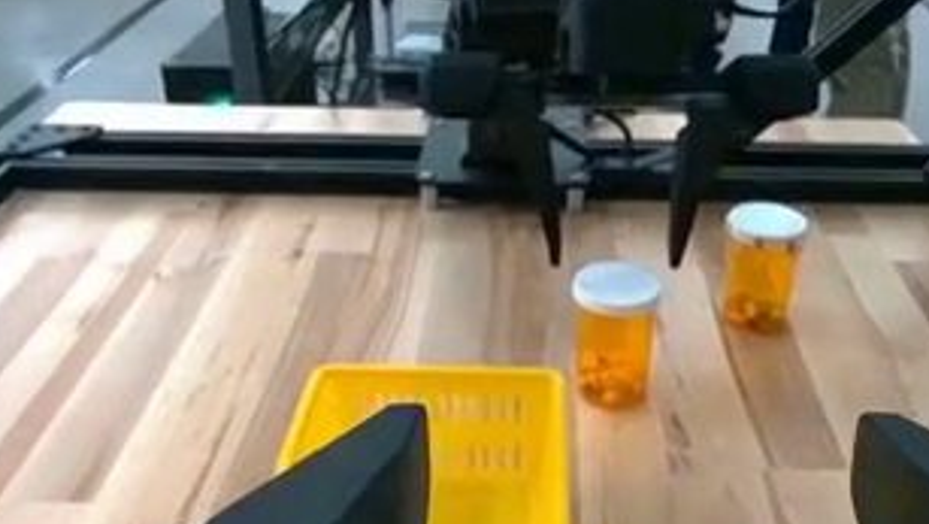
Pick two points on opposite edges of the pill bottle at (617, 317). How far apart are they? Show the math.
Actual size ~ 7.6 cm
Edges: (617, 265), (617, 407)
Size in the image = 407 - 265 = 142 px
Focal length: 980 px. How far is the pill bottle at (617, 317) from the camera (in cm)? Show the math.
Distance = focal length * actual size / size in the image = 980 * 7.6 / 142 = 52.5 cm
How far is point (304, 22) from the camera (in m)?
2.099
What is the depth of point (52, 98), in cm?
325.9
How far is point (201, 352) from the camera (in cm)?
55.3
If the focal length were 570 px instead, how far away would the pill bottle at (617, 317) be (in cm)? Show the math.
Distance = focal length * actual size / size in the image = 570 * 7.6 / 142 = 30.5 cm
